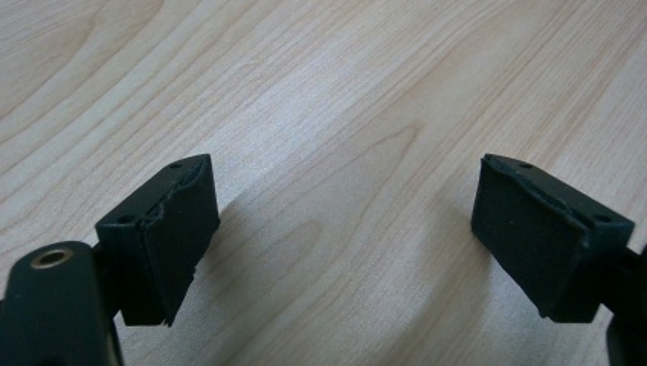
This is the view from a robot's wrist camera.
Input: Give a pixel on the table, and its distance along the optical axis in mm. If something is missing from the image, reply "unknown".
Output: <321, 99>, 122 millimeters
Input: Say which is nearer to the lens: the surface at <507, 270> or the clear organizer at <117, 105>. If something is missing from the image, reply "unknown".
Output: unknown
